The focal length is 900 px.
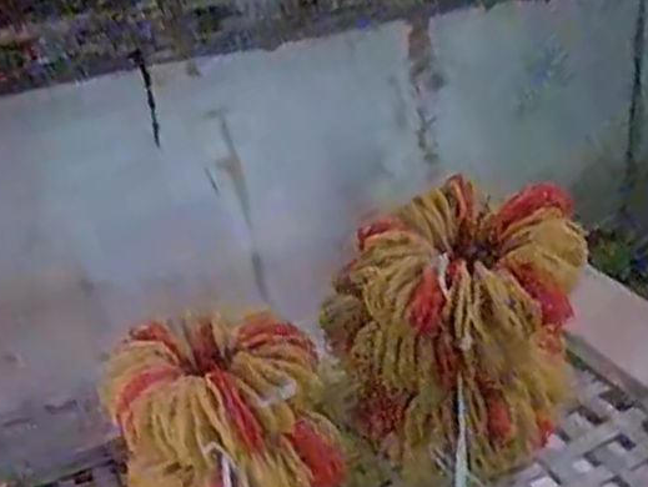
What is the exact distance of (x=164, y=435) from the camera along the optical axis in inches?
27.09

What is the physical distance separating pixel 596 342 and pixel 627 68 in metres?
1.06

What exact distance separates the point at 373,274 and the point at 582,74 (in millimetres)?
1288

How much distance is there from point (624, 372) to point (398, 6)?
0.87 metres

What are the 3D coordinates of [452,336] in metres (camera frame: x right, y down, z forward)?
(0.100, 0.072, 0.696)

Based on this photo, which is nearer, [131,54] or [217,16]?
[131,54]

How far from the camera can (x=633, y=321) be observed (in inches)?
38.12

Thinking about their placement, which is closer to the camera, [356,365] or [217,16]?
[356,365]

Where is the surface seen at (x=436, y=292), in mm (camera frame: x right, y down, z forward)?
(84, 37, 673)

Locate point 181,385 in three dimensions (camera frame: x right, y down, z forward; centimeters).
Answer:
(-10.7, 10.7, 67.1)

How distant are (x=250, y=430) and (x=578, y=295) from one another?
44.2cm

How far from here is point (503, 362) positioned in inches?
27.93

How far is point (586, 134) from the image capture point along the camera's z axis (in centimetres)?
192.5

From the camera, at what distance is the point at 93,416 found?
190.3cm

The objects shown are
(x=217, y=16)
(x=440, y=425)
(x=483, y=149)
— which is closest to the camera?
(x=440, y=425)

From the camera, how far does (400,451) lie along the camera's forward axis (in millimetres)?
803

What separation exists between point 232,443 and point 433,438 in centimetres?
19.3

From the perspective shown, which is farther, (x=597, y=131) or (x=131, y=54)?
(x=597, y=131)

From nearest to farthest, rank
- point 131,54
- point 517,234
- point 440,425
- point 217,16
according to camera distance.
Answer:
point 517,234 → point 440,425 → point 131,54 → point 217,16

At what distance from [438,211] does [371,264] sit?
0.07 meters

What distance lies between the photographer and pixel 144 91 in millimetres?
1383

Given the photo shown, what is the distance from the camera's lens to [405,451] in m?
0.80

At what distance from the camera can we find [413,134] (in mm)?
1758
